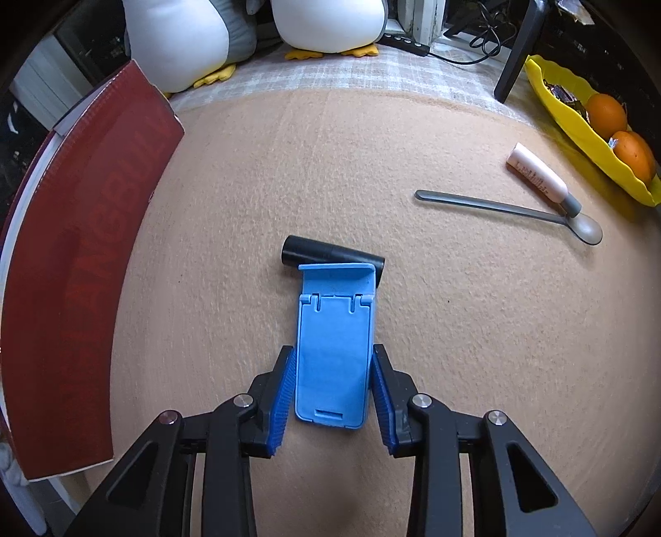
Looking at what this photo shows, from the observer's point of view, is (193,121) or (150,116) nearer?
(150,116)

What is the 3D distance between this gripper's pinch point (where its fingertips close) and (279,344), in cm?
2.9

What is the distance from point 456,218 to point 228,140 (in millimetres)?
182

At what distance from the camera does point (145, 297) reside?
145 mm

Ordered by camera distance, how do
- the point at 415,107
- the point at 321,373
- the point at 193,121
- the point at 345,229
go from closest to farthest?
the point at 321,373 → the point at 345,229 → the point at 415,107 → the point at 193,121

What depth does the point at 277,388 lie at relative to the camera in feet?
0.284

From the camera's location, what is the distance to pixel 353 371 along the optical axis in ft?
0.366

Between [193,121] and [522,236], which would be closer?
[522,236]

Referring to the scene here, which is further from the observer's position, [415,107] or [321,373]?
[415,107]

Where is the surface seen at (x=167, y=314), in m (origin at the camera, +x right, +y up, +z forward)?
(-0.107, -0.018, 0.141)

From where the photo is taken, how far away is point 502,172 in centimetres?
14.4

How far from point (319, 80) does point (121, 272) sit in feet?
0.790

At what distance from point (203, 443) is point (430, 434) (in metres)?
0.069

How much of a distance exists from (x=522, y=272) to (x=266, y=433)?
16.1 cm

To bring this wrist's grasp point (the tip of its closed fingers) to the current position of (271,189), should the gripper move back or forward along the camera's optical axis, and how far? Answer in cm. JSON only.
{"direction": "forward", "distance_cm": 2.4}

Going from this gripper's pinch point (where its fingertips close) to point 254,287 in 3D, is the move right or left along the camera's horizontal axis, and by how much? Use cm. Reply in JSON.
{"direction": "left", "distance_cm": 4.5}

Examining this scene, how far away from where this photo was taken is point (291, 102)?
176 millimetres

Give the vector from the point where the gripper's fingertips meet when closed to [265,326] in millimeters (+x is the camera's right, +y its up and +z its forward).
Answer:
(-37, 15, 4)

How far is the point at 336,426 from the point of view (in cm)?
11.8

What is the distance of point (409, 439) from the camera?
6.4 cm

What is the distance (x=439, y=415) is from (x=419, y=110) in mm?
211

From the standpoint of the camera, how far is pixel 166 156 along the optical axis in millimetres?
169

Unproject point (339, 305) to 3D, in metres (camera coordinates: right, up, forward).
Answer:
(0.004, -0.008, 0.118)

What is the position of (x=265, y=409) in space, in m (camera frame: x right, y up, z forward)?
(-0.022, -0.040, 0.074)

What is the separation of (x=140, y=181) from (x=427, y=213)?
0.214m

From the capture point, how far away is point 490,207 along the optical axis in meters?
0.136

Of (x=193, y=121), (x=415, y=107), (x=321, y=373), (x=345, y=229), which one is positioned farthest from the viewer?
(x=193, y=121)
